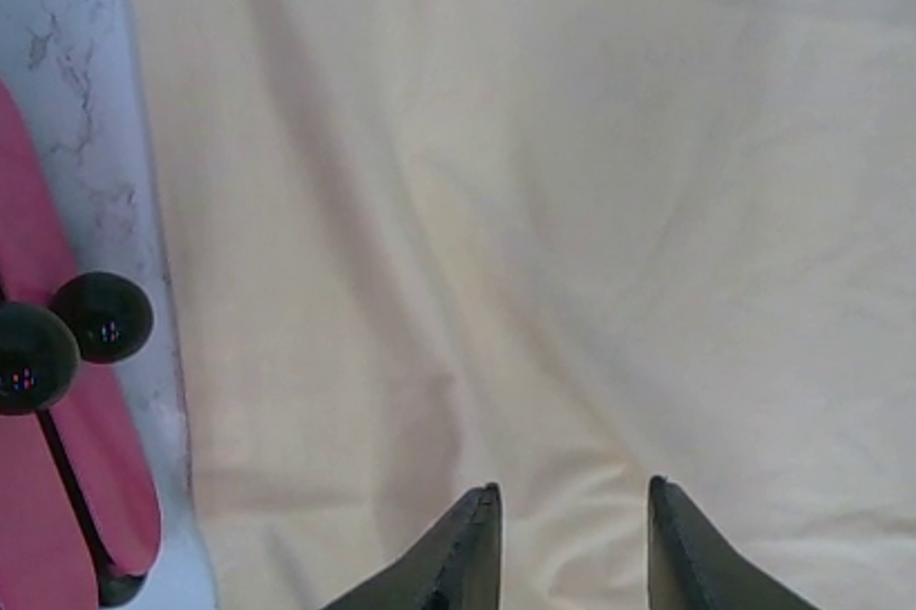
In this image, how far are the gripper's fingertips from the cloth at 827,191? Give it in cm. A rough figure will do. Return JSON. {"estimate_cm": 25}
